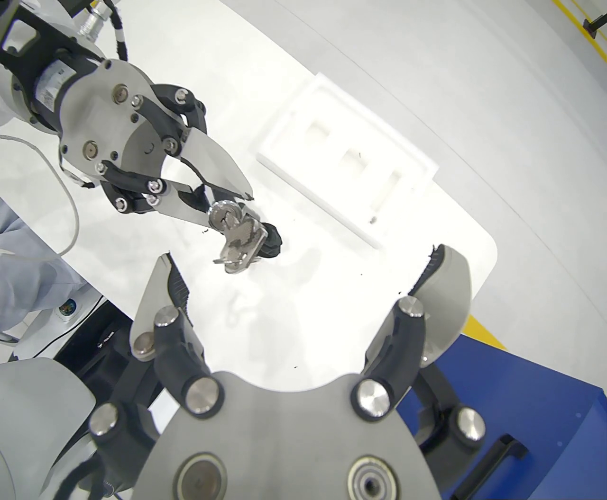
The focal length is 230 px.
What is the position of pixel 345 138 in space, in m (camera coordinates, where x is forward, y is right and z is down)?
(0.435, 0.092, -0.199)

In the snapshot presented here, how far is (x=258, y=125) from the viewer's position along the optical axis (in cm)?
45.0

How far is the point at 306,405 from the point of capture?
5.9cm

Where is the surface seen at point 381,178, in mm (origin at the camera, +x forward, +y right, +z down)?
(440, 164, -123)

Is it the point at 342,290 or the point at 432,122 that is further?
the point at 432,122

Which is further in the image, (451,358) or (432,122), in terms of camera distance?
(432,122)

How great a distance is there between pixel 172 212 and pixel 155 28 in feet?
1.807

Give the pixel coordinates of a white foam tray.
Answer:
[345, 160]

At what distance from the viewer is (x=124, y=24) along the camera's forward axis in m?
0.424

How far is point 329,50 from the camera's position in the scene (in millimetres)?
1119

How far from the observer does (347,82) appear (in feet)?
3.673

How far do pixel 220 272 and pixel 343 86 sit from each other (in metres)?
1.147

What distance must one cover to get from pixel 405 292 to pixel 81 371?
94.3 cm

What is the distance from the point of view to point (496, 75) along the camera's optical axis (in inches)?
47.87

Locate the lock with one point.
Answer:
[221,213]

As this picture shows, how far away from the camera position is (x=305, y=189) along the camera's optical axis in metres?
0.425

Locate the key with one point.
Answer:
(241, 239)

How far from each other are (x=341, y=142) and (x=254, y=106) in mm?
190

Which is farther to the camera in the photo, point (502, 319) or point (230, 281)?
point (502, 319)

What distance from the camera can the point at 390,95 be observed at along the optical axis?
1139 mm
